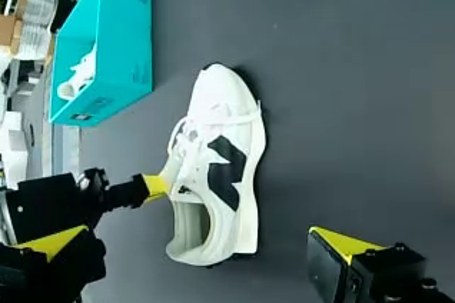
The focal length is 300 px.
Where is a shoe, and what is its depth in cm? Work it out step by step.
Pixel: (216, 146)
Endpoints: (204, 264), (220, 65)
Size in pixels = √((220 − 204)² + (264 − 65)²) = 200 px
Actual size ≈ 28.0 cm
Distance = focal length × actual size / size in pixels = 300 × 28.0 / 200 = 42.0 cm
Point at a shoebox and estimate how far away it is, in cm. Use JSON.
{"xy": [109, 22], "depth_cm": 60.3}
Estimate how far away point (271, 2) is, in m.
0.426
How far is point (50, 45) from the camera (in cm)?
264.6
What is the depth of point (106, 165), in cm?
79.7
